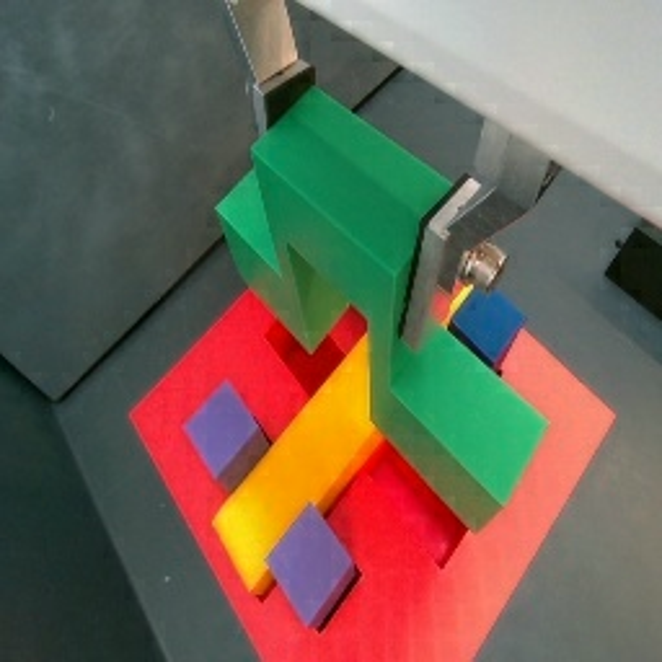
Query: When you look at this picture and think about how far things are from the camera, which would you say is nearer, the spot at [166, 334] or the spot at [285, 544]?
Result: The spot at [285, 544].
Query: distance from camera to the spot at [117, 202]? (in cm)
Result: 35.2 cm.
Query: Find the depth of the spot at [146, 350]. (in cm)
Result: 36.6 cm.
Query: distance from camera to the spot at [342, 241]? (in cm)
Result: 12.8 cm.
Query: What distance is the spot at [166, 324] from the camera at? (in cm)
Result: 37.4 cm.
